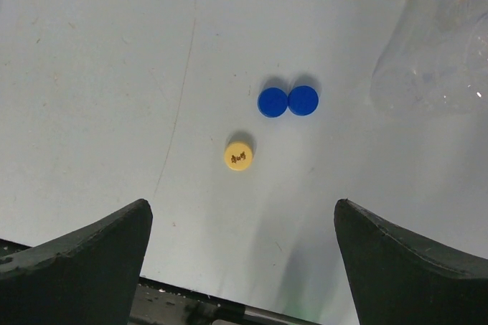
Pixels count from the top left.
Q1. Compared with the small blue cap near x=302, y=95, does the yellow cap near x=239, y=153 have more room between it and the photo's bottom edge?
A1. No.

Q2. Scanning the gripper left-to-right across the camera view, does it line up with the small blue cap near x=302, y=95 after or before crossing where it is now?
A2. After.

